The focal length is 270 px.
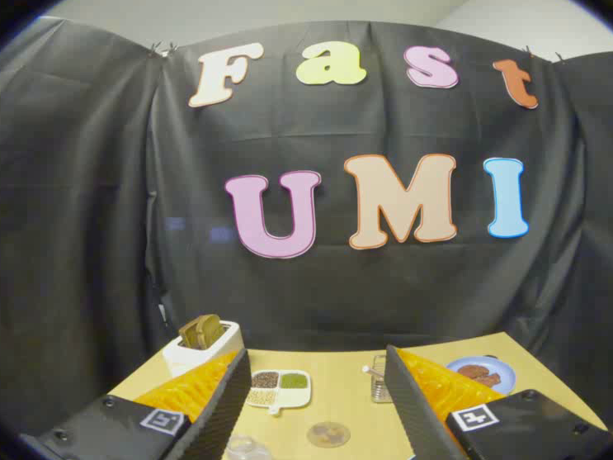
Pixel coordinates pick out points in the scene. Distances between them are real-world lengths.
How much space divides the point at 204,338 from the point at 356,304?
1.575 ft

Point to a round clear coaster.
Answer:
(329, 434)

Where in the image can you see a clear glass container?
(379, 385)

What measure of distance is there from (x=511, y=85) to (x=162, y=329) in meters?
1.757

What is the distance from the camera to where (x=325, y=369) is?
617 mm

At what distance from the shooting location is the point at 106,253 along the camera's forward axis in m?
0.719

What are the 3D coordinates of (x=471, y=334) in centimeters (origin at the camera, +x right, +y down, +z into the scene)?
(57.0, 41.0, 74.3)

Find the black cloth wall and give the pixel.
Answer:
(63, 213)

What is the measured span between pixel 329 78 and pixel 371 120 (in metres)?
0.221

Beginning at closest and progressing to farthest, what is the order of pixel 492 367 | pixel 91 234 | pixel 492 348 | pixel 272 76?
1. pixel 492 367
2. pixel 492 348
3. pixel 91 234
4. pixel 272 76

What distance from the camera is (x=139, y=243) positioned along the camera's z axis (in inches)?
32.21

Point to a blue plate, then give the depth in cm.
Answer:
(486, 370), 46.0 cm

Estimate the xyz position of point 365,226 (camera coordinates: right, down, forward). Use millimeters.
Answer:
(171, -12, 781)

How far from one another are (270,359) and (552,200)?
3.790 ft

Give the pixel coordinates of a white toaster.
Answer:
(204, 359)

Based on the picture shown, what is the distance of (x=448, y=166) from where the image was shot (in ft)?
2.412

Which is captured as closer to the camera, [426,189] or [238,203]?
[426,189]

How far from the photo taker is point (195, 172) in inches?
32.81

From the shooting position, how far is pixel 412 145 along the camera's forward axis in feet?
2.415

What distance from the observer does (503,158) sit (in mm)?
725

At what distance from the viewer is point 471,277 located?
75.5 cm

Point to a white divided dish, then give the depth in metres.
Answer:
(280, 388), 0.521 metres

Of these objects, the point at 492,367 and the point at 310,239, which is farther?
the point at 310,239
